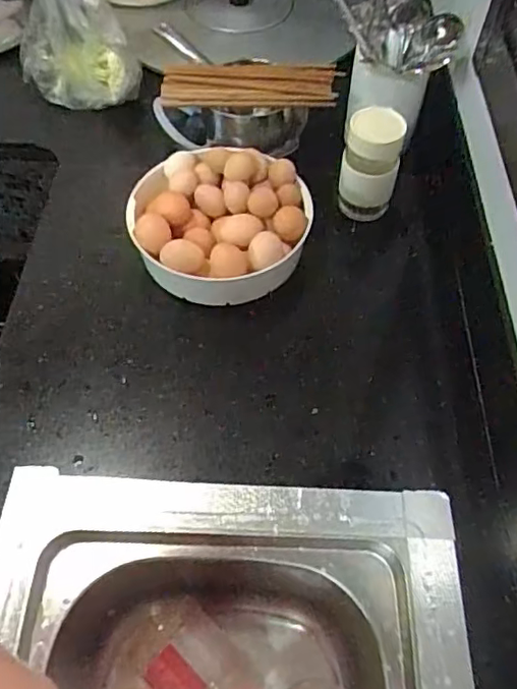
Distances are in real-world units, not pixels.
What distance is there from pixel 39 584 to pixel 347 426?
1.138ft

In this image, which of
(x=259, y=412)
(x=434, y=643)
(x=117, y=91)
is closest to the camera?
(x=434, y=643)

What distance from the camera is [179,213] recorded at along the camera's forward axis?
2.350 ft

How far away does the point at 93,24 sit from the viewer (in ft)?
2.63

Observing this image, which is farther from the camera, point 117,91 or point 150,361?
point 117,91

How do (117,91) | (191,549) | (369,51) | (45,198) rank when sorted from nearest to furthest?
(191,549) → (369,51) → (117,91) → (45,198)

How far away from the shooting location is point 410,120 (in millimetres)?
733

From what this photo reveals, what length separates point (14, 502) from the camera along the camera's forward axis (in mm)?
591

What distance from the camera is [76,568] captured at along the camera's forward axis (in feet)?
1.90

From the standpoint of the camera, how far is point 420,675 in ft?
1.69

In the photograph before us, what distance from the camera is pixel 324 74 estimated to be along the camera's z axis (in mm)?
769

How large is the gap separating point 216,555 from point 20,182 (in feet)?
2.37

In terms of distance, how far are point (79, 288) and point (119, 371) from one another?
0.468 feet

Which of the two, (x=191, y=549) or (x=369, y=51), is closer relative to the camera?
(x=191, y=549)

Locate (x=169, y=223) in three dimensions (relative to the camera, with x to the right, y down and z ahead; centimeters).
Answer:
(-10.7, -14.6, 70.1)

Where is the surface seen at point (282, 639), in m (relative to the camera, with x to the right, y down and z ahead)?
(0.027, 0.335, 0.669)

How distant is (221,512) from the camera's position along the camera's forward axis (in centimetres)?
58.4

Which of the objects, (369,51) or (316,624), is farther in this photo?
(369,51)

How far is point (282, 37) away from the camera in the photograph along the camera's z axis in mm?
991

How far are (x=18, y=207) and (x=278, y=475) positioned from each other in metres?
0.73

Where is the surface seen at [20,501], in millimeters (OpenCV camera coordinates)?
(-240, 158, 592)

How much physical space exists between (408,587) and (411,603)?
0.043 ft

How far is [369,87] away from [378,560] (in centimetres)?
54.6
